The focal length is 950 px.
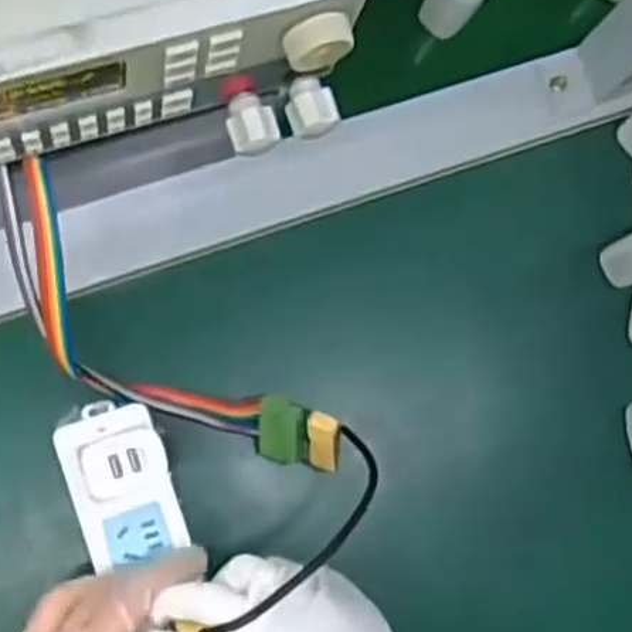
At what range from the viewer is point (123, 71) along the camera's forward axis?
0.400 metres

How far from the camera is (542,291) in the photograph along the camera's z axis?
61.1cm

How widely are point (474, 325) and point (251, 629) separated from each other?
27.1cm

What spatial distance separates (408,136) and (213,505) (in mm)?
264

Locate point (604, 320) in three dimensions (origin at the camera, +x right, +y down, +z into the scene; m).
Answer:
(0.183, 0.003, 0.610)

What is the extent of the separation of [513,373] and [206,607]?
265mm

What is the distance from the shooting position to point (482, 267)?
0.616 metres

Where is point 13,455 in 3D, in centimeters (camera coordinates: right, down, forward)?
(-17.4, 8.0, 53.8)

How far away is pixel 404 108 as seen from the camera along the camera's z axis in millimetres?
625

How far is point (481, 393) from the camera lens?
0.597 m

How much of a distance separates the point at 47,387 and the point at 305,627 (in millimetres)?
218

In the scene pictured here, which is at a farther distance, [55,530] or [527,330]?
[527,330]

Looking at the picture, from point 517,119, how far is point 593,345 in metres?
0.151

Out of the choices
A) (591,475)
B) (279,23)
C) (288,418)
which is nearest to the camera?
(279,23)

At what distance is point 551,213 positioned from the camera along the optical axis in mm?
616

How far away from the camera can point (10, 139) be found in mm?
418

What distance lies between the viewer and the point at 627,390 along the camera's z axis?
60.1 cm

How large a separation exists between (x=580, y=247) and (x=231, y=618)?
0.337 m

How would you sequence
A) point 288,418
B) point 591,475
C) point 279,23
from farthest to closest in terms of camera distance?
point 591,475, point 288,418, point 279,23

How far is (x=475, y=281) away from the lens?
0.616 meters

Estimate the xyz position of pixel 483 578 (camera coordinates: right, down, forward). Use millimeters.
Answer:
(100, 157, 563)

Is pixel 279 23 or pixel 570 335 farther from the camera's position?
pixel 570 335

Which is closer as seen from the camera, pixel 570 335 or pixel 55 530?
pixel 55 530
